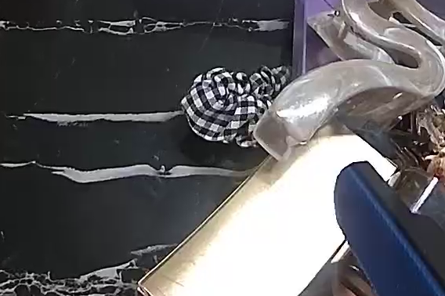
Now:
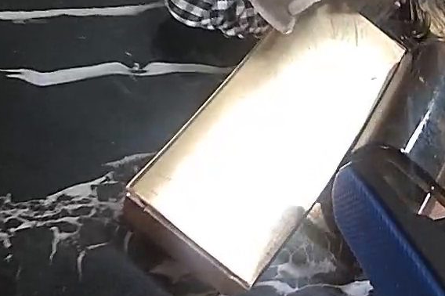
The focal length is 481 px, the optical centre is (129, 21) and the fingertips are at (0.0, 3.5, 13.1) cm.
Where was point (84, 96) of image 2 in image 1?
[116, 194]
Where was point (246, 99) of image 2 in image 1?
[243, 216]
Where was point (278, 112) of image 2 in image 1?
[270, 227]
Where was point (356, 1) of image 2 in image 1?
[356, 122]
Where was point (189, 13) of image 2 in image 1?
[207, 130]
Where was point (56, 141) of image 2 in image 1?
[90, 230]
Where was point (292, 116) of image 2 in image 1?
[282, 231]
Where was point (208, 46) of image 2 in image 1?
[226, 152]
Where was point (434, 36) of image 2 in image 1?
[428, 150]
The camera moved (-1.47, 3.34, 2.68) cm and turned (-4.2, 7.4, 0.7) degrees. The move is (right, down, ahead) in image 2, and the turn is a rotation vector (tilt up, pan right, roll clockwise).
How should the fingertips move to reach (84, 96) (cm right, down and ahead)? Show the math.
Match in image 1: (116, 194)
Lens distortion: too large to triangulate
Depth by eye ~ 18.1 cm
Right of the camera = (x - centre x) * depth / focal length = (84 - 129) * 18.1 / 481 = -1.7 cm
Down from the camera = (y - centre y) * depth / focal length = (96 - 21) * 18.1 / 481 = 2.8 cm
From the fingertips = (right, down, depth) - fingertips = (-1.7, 2.8, 18.1) - (0.0, 3.5, 13.1) = (-1.7, -0.7, 5.0) cm
Would closing now pinch that exact spot? no
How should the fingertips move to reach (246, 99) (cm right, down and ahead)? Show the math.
Match in image 1: (243, 216)
Lens distortion: too large to triangulate
Depth by eye ~ 13.9 cm
Right of the camera = (x - centre x) * depth / focal length = (246 - 129) * 13.9 / 481 = 3.4 cm
Down from the camera = (y - centre y) * depth / focal length = (99 - 21) * 13.9 / 481 = 2.3 cm
From the fingertips = (right, down, depth) - fingertips = (3.4, 2.3, 13.9) - (0.0, 3.5, 13.1) = (3.4, -1.2, 0.8) cm
Would closing now pinch that exact spot? maybe
